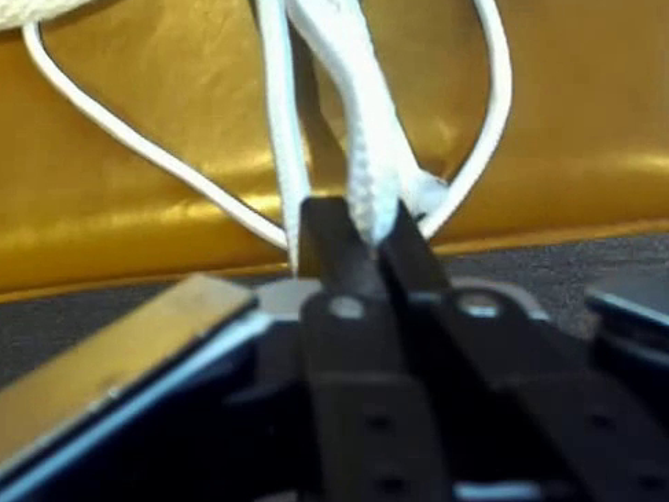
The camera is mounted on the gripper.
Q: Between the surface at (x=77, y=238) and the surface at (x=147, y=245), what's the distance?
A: 1.1 inches
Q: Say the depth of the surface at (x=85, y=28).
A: 15.3 inches
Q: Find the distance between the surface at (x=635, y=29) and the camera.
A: 15.7 inches
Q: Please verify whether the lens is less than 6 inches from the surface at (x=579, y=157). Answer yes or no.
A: No
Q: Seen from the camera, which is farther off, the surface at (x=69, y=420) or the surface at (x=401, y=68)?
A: The surface at (x=401, y=68)
